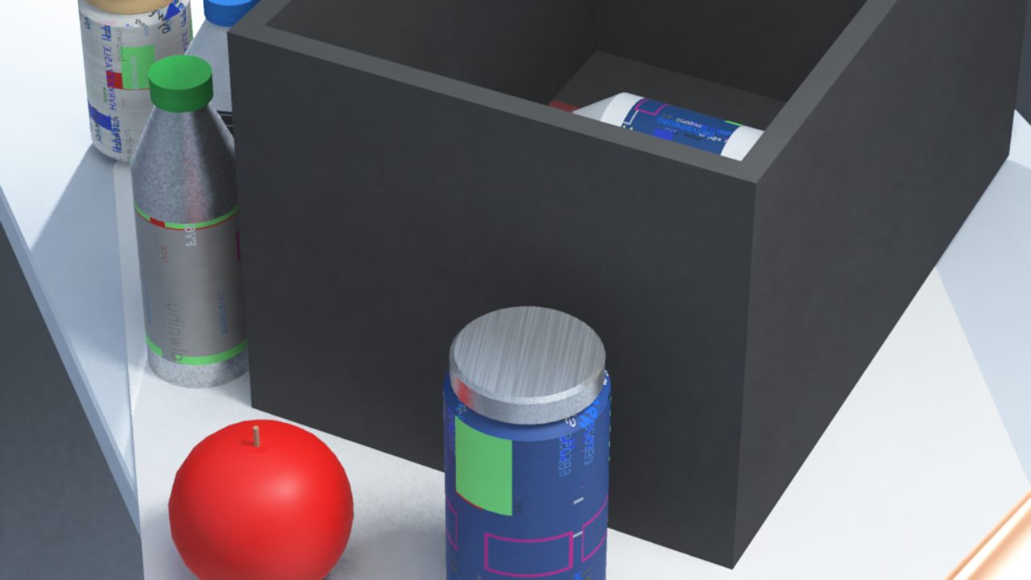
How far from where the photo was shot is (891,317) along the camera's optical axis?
5.074 ft

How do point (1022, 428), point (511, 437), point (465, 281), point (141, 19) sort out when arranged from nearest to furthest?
point (511, 437), point (465, 281), point (1022, 428), point (141, 19)

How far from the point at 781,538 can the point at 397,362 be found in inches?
7.85

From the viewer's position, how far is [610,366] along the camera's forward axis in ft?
4.514

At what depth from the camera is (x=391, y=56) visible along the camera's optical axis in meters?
1.509

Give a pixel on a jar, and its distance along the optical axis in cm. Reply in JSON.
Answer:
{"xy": [526, 449], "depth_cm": 129.4}

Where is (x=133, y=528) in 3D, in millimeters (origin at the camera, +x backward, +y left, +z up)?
(-2460, 310, -193)

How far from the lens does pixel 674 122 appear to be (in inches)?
62.91

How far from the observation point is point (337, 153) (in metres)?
1.382

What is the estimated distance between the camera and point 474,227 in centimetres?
136.8

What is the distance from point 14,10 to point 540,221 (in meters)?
0.568

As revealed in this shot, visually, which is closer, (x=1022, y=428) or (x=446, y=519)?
(x=446, y=519)

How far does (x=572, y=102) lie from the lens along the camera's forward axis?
1717mm

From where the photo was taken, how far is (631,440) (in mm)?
1396

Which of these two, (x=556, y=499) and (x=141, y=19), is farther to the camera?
(x=141, y=19)

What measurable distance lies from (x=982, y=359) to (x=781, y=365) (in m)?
0.189

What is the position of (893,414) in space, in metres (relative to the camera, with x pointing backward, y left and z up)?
(-1.502, -0.187, -0.062)

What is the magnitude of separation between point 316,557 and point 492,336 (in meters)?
0.135
